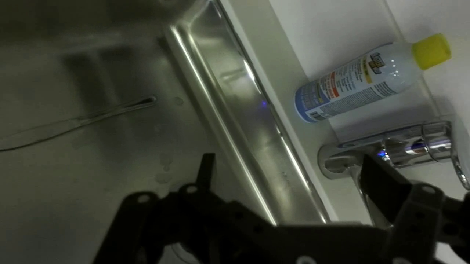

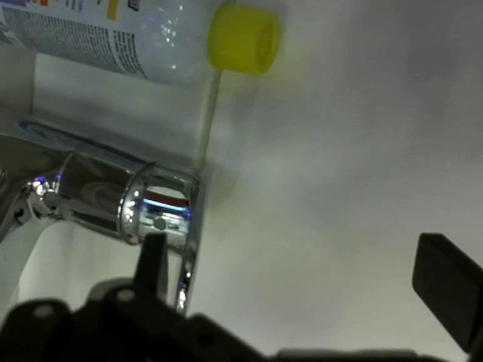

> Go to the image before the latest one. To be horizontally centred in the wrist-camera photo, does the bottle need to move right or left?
left
